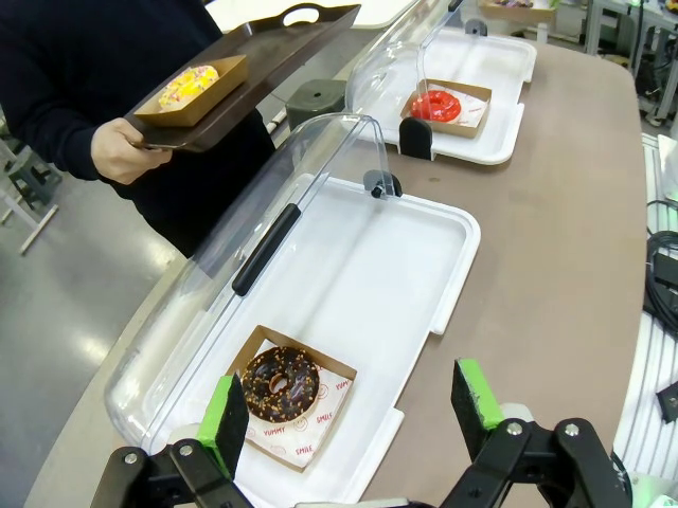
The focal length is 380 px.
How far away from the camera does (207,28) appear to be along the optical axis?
59.4cm

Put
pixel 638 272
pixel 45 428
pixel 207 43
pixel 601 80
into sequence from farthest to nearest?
pixel 45 428
pixel 601 80
pixel 207 43
pixel 638 272

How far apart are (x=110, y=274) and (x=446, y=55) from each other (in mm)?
1986

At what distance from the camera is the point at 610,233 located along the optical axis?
463mm

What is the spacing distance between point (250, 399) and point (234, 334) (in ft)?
0.356

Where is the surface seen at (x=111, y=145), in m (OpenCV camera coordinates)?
(-0.279, -0.141, 0.403)

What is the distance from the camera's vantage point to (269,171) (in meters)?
0.412

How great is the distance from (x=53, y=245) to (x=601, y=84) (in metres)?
3.046

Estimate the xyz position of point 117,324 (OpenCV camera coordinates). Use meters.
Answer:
(-1.117, 0.329, 1.705)

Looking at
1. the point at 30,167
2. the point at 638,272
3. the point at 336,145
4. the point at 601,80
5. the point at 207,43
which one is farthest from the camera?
the point at 30,167

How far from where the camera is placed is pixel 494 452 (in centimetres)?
8.0

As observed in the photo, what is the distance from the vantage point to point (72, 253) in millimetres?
2095

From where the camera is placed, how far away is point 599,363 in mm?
377

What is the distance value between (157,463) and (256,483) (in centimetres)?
35.2

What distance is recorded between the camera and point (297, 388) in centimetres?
41.1

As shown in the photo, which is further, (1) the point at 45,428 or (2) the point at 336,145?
(1) the point at 45,428

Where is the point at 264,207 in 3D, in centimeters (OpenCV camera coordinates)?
(-7.1, -5.0, 36.7)

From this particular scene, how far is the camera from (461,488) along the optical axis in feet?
0.231

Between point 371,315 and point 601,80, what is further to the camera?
point 601,80

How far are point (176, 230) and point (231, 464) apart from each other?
0.732m

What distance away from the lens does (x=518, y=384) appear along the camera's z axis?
1.284 feet

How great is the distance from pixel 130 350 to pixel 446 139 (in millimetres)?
551

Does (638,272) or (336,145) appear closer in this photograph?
(336,145)
